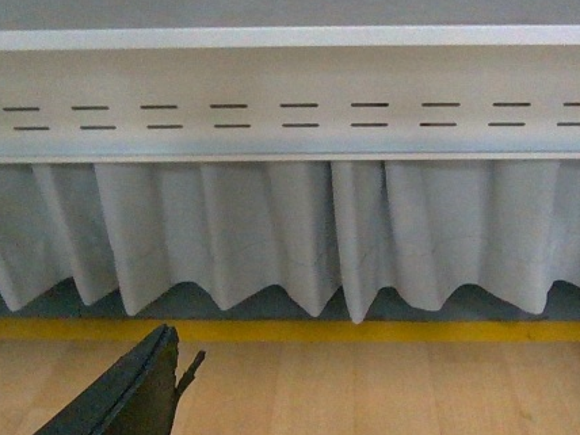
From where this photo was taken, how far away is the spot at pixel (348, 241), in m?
About 0.830 meters
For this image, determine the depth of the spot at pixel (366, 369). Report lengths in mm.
About 833 millimeters
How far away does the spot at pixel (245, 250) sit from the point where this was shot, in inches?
About 35.8 inches
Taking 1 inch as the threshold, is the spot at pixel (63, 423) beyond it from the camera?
Yep
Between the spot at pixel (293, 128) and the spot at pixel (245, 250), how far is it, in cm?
About 25.8 centimeters
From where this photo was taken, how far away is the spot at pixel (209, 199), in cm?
About 85.2 centimeters
